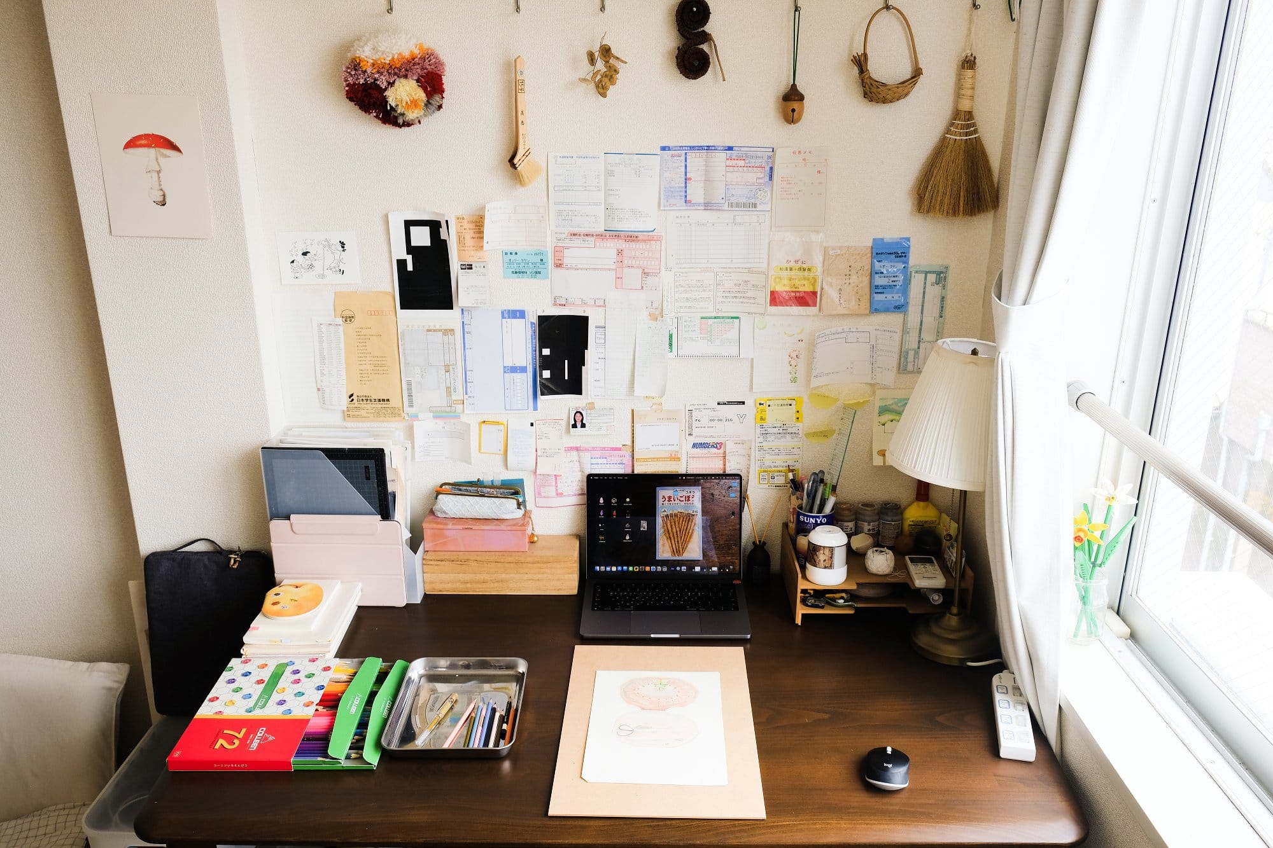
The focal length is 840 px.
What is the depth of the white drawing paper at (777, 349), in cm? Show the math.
Edges: (781, 315), (781, 391)
True size ≈ 17.6 cm
Size in pixels = 391 - 315 = 76 px
Depth = focal length × true size / size in pixels = 840 × 17.6 / 76 = 194.5 cm
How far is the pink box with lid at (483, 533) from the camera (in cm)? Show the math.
Edges: (423, 527), (530, 527)
True size ≈ 25.3 cm
Size in pixels = 530 - 423 = 107 px
Depth = focal length × true size / size in pixels = 840 × 25.3 / 107 = 198.6 cm
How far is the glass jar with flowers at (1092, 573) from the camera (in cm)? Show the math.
Edges: (1123, 485), (1074, 642)
True size ≈ 31.2 cm
Size in pixels = √((1123 - 1074)² + (642 - 485)²) = 164 px
Depth = focal length × true size / size in pixels = 840 × 31.2 / 164 = 159.8 cm
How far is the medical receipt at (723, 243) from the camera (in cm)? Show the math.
Edges: (666, 240), (768, 240)
True size ≈ 22.8 cm
Size in pixels = 768 - 666 = 102 px
Depth = focal length × true size / size in pixels = 840 × 22.8 / 102 = 187.8 cm
